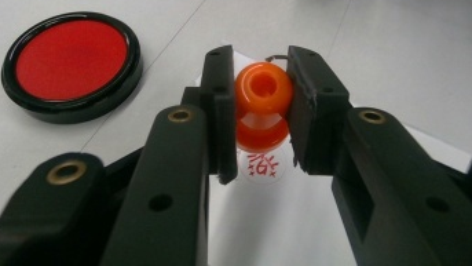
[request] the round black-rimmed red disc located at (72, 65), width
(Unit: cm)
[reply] 6.7 cm
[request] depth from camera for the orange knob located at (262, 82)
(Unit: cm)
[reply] 10.2 cm
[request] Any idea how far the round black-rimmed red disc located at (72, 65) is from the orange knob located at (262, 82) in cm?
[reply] 10.9 cm
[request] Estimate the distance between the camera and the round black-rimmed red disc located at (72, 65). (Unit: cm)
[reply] 15.5 cm
